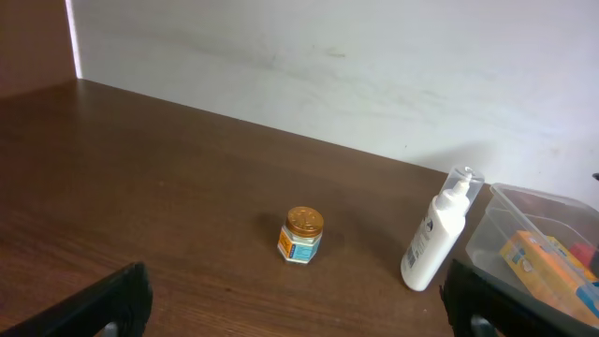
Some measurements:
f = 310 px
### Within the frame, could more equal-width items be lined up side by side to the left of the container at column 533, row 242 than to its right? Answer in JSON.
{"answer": "yes"}

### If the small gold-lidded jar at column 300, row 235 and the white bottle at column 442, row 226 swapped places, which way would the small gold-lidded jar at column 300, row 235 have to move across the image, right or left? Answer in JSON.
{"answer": "right"}

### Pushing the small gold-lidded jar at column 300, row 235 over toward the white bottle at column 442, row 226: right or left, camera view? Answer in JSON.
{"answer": "right"}

